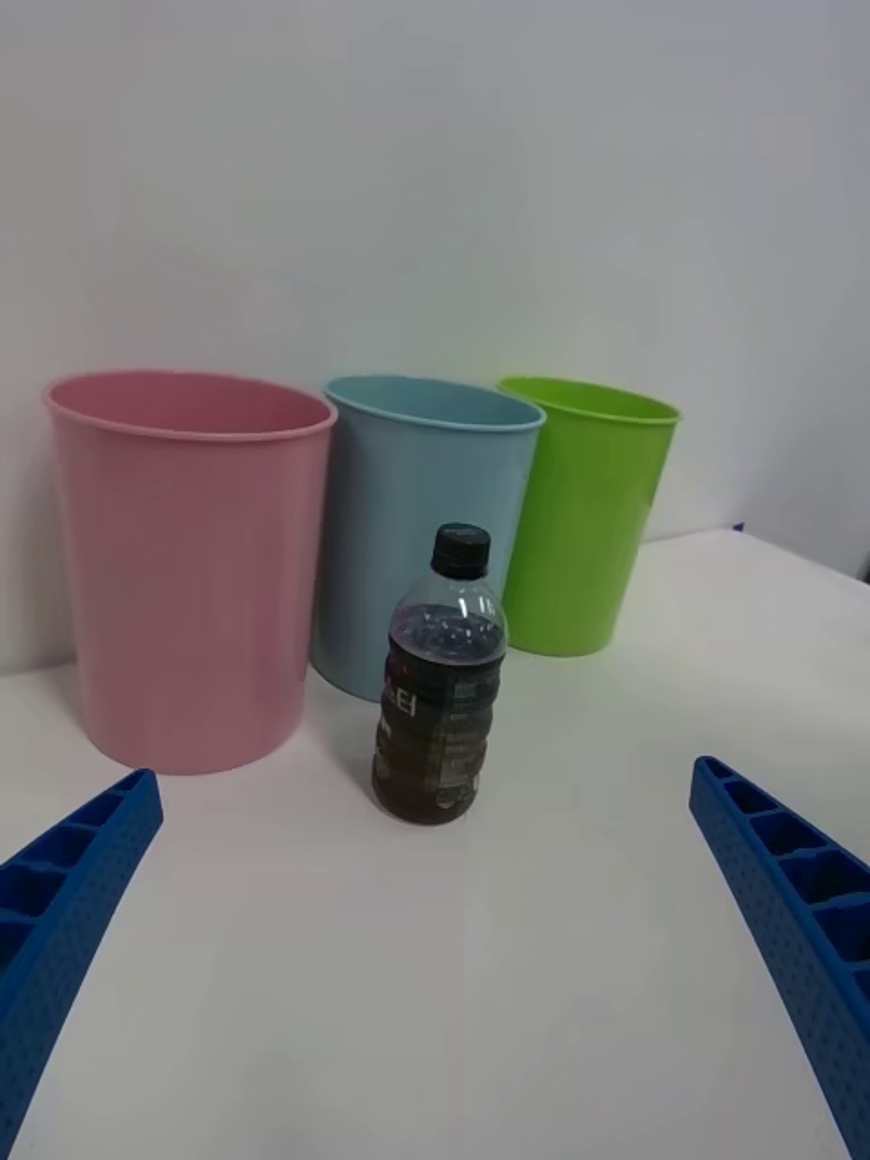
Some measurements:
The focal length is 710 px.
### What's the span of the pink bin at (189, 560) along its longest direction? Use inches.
close to 10.6 in

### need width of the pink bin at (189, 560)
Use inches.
Somewhere near 5.6 in.

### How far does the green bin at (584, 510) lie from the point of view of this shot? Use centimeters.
Looks like 59.4 cm.

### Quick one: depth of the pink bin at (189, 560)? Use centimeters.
Roughly 39.1 cm from the viewpoint.

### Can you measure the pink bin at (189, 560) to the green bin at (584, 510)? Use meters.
I get 0.334 m.

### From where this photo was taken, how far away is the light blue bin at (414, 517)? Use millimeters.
Roughly 485 mm.

